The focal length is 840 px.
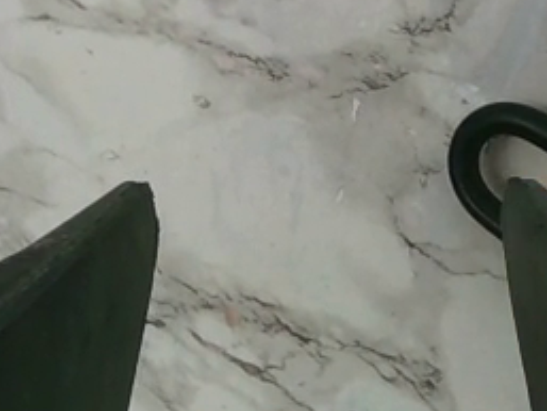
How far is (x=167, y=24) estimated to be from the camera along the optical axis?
0.249 m

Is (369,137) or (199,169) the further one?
(199,169)

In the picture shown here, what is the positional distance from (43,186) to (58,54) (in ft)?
0.158

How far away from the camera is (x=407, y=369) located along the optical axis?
0.239 m

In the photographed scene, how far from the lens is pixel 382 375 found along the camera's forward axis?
9.64 inches

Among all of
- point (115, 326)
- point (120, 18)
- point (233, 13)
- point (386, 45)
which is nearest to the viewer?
point (115, 326)

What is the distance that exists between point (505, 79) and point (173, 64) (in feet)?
0.337

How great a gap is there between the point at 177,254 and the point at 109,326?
0.482 feet

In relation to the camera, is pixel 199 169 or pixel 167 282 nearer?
pixel 199 169

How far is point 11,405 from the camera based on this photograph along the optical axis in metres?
0.095

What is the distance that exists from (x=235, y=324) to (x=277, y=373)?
0.78 inches

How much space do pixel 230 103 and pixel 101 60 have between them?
50 millimetres

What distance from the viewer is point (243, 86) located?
0.241m

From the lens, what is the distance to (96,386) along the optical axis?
122 mm

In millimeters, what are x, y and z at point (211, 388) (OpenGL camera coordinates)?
(-19, -58, -283)

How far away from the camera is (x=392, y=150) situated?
0.725 ft

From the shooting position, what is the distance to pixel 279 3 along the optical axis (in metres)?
0.226

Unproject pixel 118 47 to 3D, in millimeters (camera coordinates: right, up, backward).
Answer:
(-48, 49, -262)

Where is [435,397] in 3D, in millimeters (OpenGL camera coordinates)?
(45, -53, -237)

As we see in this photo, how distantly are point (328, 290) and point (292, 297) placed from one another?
0.043 feet

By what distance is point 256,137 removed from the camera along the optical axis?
243 mm

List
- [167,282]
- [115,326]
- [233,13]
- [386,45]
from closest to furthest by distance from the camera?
[115,326] → [386,45] → [233,13] → [167,282]
